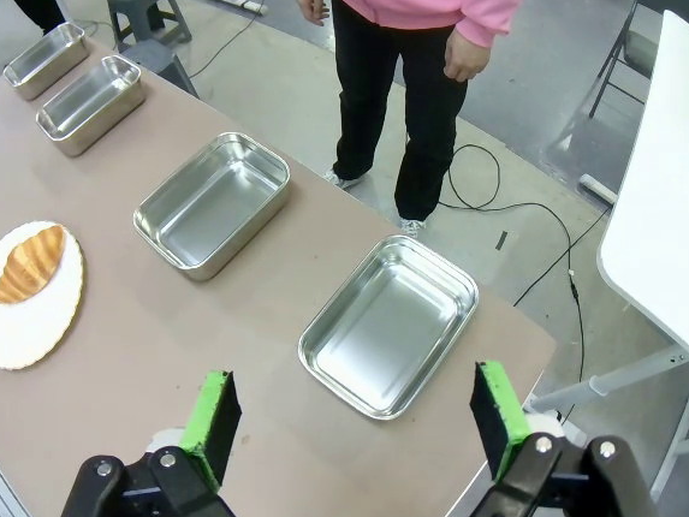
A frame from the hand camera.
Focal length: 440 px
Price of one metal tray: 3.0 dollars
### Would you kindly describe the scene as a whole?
Several empty rectangular metal containers and a white plate with a piece of bread are arranged on a light brown table, while two black and green gripper fingers extend into view from the bottom. A person wearing a pink top and black trousers stands beyond the table. Cables lie on the grey floor, and a white table stands at the right.

### Next, the distance between the container at (391,325) and the spot at (63,129). Reply in plain English.
Straight-line distance, the container at (391,325) to the spot at (63,129): 649 millimetres.

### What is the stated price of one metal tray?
3.0 dollars

### What is the depth value of the container at (391,325)? Answer in a sentence.
The distance between the camera and the container at (391,325) comes out to 494 millimetres.

### How far apart are the spot at (101,445) and the bread at (30,265) in real space, point to point? Answer in a sentence.
Going straight from the spot at (101,445) to the bread at (30,265) covers 255 millimetres.

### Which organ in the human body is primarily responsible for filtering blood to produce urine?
The kidney

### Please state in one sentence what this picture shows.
The picture shows a robot's two black and green gripper fingers above a table holding several metal containers and a plate of bread, with a person standing on the far side.

